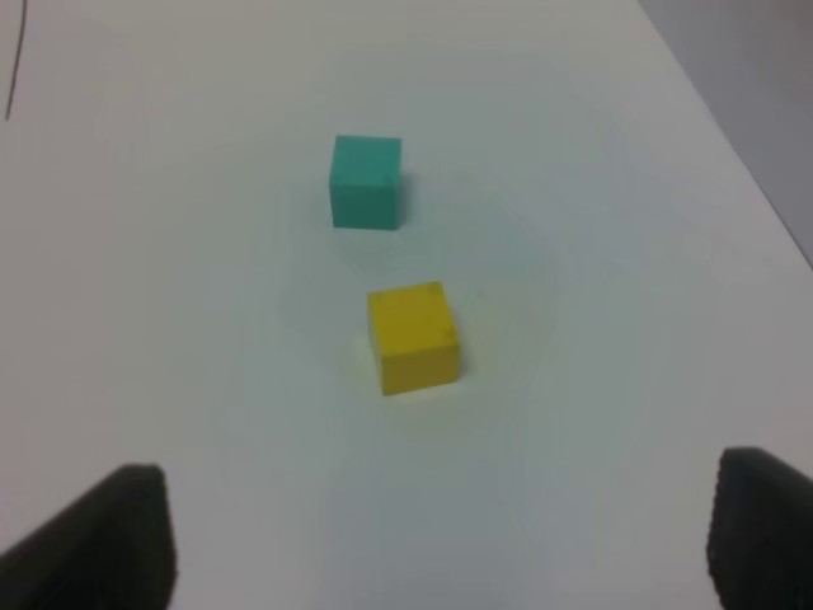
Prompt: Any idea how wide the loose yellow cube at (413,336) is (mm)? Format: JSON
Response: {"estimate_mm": 43}

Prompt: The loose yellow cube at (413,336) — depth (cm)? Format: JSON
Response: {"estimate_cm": 39.6}

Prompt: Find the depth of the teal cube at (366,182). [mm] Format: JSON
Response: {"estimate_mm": 470}

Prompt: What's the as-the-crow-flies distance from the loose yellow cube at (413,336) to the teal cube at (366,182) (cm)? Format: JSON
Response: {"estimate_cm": 12.0}

